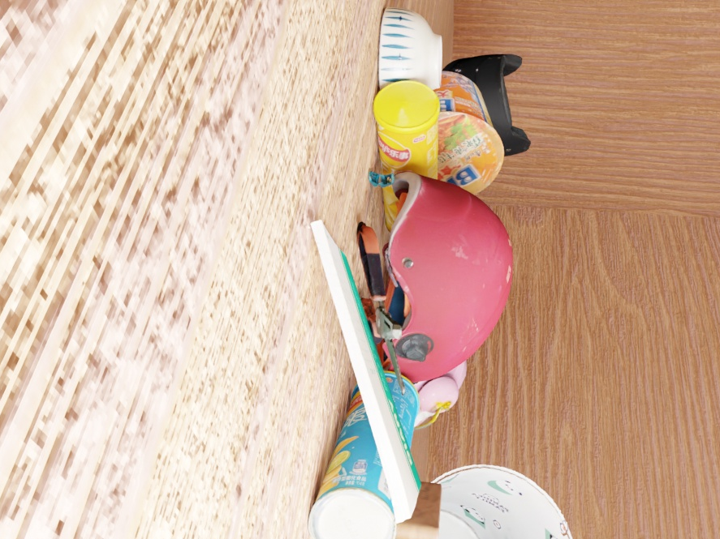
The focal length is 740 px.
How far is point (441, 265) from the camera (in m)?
0.74
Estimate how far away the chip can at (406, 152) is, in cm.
87.9
